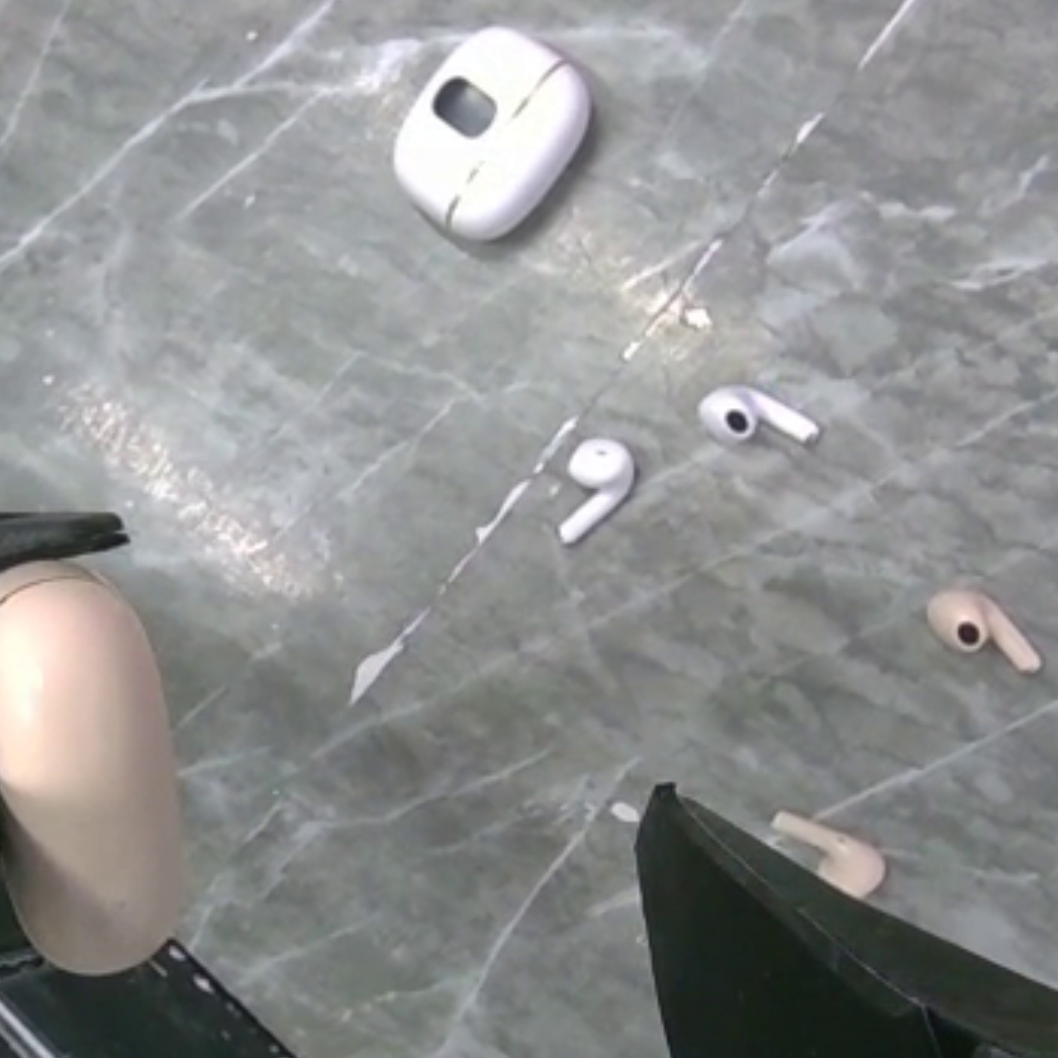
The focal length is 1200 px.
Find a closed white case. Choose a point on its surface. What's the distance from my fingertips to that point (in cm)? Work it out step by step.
Where the fingertips would meet: at (312, 818), depth ≈ 14.9 cm
Closed white case: at (492, 131), depth ≈ 32.3 cm
Ahead = object depth - fingertip depth = 32.3 - 14.9 = 17.4 cm
Right of the fingertips ≈ 4.3 cm
Down from the fingertips ≈ -16.5 cm
Distance = sqrt(ahead^2 + right^2 + down^2) = sqrt(17.4^2 + 4.3^2 + (-16.5)^2) = 24.4 cm
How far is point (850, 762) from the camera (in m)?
0.33
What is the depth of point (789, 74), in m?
0.32
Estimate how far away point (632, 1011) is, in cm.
35.4
